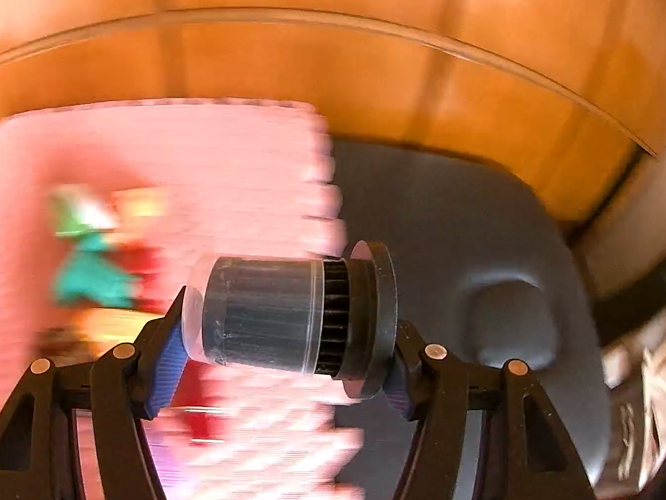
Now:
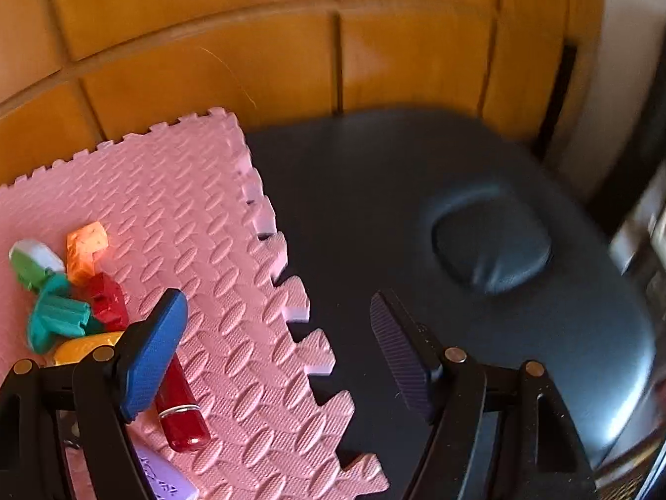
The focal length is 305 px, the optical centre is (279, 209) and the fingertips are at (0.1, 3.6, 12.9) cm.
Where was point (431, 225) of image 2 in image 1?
[466, 293]
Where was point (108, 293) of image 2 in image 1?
[149, 270]
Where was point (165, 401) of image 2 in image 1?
[185, 396]
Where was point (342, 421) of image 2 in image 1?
[348, 453]
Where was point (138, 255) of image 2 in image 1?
[190, 236]
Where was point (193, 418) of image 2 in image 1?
[211, 419]
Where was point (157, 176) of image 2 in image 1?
[229, 156]
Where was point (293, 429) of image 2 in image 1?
[303, 449]
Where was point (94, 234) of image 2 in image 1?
[147, 199]
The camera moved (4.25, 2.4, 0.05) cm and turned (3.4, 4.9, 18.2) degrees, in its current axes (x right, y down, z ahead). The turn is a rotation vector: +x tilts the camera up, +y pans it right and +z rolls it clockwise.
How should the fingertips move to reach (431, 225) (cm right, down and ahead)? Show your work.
Same point in image 1: (466, 293)
Lens distortion: too large to triangulate
Estimated depth ≈ 27.7 cm
Right of the camera ≈ 15.2 cm
Down from the camera ≈ 1.7 cm
Offset = (right, down, depth) − fingertips = (15.2, 1.7, 27.7) − (0.1, 3.6, 12.9) = (15.1, -1.9, 14.8) cm
Between the fingers? no
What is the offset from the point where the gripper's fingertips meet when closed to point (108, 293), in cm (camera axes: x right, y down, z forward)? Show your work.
Same point in image 1: (149, 270)
Lens distortion: too large to triangulate
Estimated depth ≈ 19.1 cm
Right of the camera ≈ -12.4 cm
Down from the camera ≈ 6.1 cm
Offset = (right, down, depth) − fingertips = (-12.4, 6.1, 19.1) − (0.1, 3.6, 12.9) = (-12.5, 2.5, 6.2) cm
Between the fingers? no
